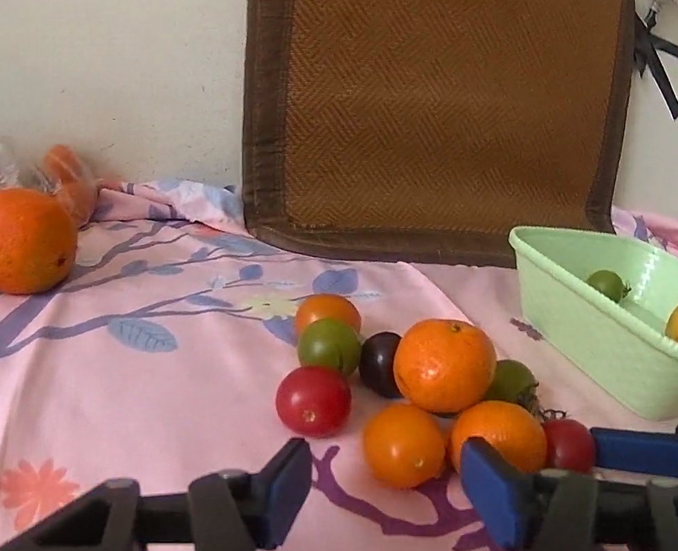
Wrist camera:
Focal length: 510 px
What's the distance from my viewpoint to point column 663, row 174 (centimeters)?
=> 54.8 cm
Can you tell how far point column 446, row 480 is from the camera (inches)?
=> 7.2 in
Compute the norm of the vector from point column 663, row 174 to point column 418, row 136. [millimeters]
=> 350 mm
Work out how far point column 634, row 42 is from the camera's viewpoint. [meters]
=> 0.453 m
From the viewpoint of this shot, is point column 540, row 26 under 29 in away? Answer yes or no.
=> yes
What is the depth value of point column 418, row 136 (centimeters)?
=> 44.9 cm
